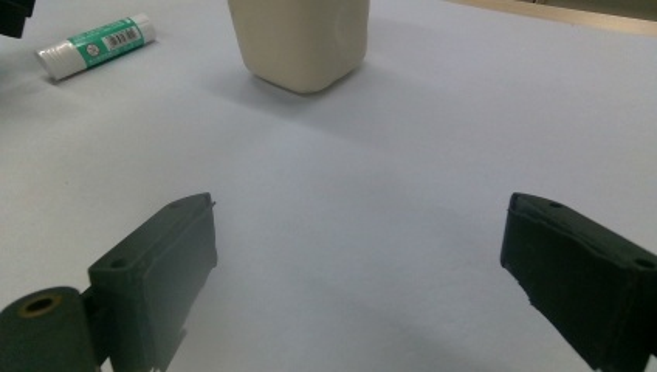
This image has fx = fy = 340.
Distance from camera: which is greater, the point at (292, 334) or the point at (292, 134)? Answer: point at (292, 134)
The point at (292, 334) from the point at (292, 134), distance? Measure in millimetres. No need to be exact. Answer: 128
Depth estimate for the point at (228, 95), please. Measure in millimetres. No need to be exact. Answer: 258
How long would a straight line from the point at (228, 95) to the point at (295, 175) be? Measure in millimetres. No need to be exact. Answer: 106
